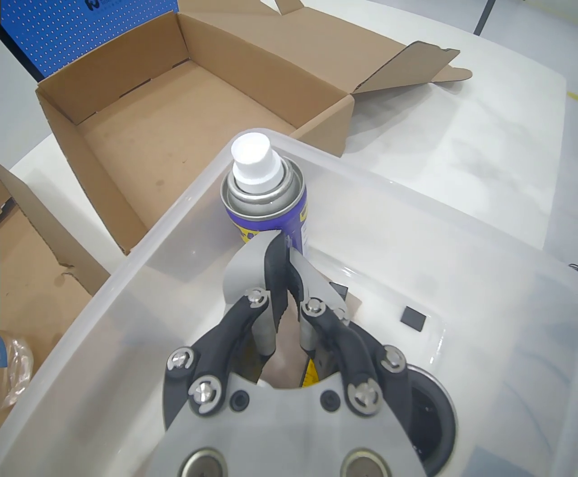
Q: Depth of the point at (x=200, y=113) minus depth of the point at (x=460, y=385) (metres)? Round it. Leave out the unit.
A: 0.13
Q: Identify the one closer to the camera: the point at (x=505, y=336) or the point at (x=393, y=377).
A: point at (x=393, y=377)
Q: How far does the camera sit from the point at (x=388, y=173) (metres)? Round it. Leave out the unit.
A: 0.23
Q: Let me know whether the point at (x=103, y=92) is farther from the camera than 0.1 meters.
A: Yep
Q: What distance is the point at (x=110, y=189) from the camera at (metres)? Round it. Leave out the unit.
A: 0.21
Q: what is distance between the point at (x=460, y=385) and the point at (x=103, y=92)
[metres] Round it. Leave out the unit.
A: 0.52
